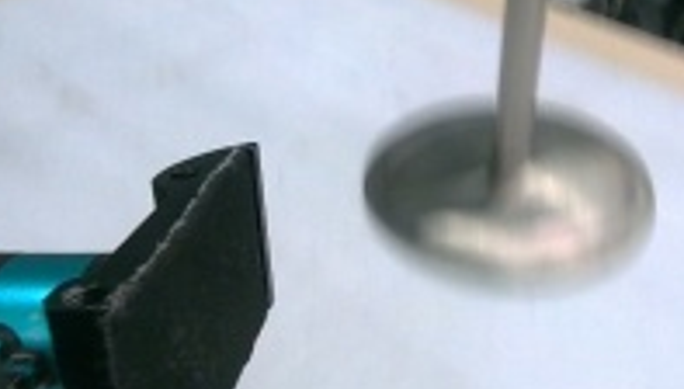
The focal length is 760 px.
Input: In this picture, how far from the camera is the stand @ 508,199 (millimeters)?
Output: 360 mm.
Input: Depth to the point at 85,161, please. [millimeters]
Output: 420 mm.
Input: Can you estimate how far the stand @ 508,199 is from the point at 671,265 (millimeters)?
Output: 82 mm.
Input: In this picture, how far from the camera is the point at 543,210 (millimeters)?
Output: 352 mm.
